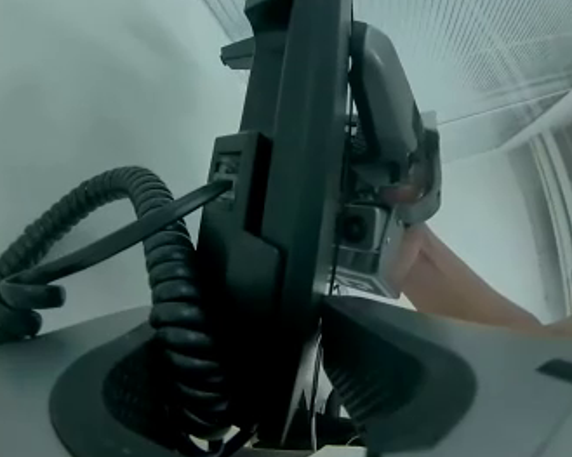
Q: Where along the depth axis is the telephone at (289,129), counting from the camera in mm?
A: 69
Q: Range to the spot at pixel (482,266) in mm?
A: 2142
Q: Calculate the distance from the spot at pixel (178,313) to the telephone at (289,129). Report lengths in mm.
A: 70
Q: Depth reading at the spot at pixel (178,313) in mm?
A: 85
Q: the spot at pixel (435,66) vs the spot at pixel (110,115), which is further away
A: spot at pixel (435,66)
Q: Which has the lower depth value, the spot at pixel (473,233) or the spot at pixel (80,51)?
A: spot at pixel (80,51)
